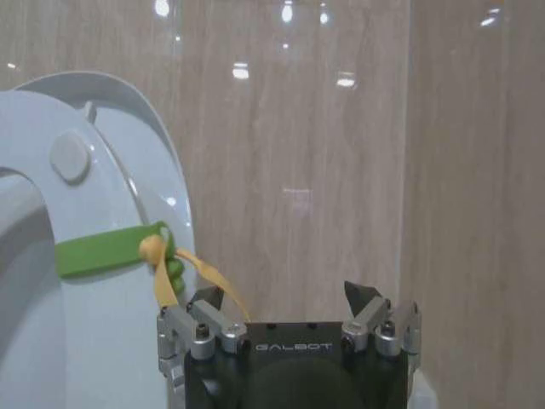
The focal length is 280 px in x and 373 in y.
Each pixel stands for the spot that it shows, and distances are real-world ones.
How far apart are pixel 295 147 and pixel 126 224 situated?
1.284 ft

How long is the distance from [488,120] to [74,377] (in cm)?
51.2

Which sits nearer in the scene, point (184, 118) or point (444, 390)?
point (444, 390)

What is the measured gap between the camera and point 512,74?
1.118ft

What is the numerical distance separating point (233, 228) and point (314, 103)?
0.254m

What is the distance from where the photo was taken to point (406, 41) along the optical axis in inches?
22.43

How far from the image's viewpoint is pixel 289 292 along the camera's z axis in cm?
54.4

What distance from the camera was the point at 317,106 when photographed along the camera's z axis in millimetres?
566

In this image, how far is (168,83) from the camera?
57.9 cm

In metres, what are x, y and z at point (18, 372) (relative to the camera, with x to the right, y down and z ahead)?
(-0.260, 0.126, 0.277)

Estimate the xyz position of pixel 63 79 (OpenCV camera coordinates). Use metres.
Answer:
(-0.259, -0.118, 0.334)

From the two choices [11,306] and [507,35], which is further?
[507,35]

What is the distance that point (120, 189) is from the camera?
0.228 m

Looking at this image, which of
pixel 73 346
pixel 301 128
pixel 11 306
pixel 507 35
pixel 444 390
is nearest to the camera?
pixel 73 346

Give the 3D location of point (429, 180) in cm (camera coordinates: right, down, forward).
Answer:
(29.2, -3.9, 51.6)

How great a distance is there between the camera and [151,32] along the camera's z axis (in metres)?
0.584

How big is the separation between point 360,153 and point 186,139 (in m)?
0.357

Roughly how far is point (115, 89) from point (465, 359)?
1.801 feet

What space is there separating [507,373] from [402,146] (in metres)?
0.333

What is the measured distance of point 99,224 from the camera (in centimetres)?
22.1

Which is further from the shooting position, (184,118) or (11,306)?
(184,118)

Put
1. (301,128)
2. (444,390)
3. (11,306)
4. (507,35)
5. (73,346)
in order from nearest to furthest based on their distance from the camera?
(73,346) < (11,306) < (507,35) < (444,390) < (301,128)

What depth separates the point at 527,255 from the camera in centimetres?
30.6
